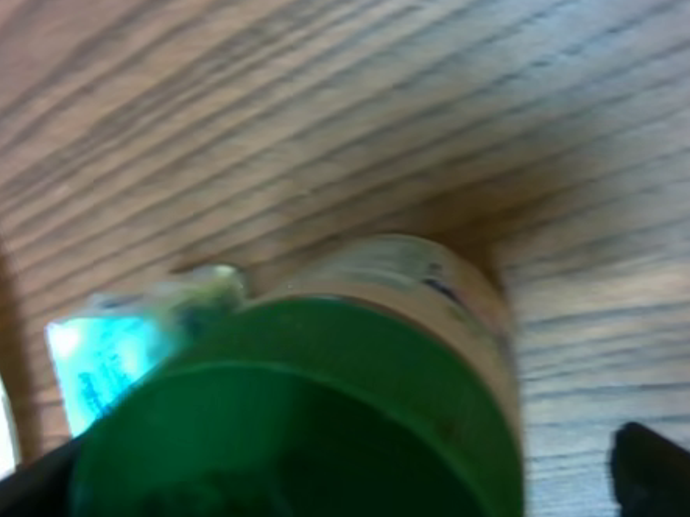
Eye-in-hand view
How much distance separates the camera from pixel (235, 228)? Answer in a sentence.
The estimated depth of pixel (235, 228) from the camera is 15.2 cm.
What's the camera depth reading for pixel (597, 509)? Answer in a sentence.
From where the picture was taken, pixel (597, 509) is about 13.9 cm away.
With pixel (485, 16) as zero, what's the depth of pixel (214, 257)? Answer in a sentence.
Seen from the camera, pixel (214, 257) lies further off than pixel (485, 16) by about 3.7 cm.
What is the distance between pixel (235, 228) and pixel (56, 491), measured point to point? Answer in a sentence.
From pixel (235, 228) to pixel (56, 491) it is 9.0 cm.
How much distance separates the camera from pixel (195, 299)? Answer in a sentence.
The estimated depth of pixel (195, 299) from the camera is 12.9 cm.
